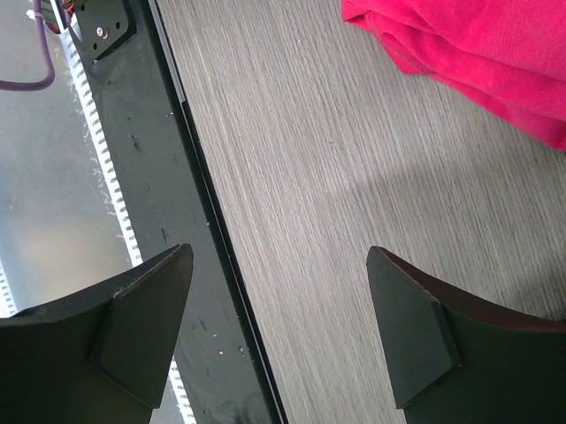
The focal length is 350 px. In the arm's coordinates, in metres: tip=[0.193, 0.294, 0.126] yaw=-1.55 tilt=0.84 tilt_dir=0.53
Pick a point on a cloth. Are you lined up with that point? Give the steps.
Cloth: at (498, 50)
Going straight down, the gripper lands at: (357, 214)
Gap right in the image ≈ 0.077 m
Gap up in the image ≈ 0.088 m
Image right, in the arm's axes = (cos(yaw), sin(yaw)) = (cos(-1.55), sin(-1.55)) = (0.021, -1.000)
Image up, in the arm's axes = (-sin(yaw), cos(yaw)) = (1.000, 0.021)
Move = gap right × image right + gap up × image up = 0.077 × (0.021, -1.000) + 0.088 × (1.000, 0.021) = (0.090, -0.075) m
Goal = tip + move = (0.193, 0.294) + (0.090, -0.075) = (0.283, 0.219) m
Distance to move = √(0.090² + (-0.075)²) = 0.117 m
Lined up (within 0.02 m)? 0.117 ≥ 0.02, so no
